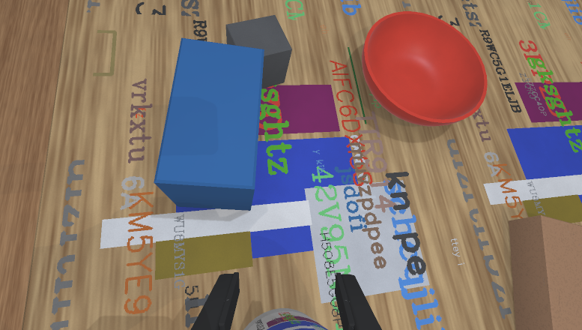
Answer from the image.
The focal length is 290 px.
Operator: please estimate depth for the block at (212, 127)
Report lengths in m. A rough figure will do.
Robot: 0.17 metres.
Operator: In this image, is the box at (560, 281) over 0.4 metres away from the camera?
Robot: No.
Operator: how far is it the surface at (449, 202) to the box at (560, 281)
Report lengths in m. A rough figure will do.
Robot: 0.09 metres.
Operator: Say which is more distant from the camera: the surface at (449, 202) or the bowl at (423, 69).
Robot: The bowl at (423, 69).
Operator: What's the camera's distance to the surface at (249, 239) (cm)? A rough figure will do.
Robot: 21 centimetres.
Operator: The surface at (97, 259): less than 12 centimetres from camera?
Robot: No.
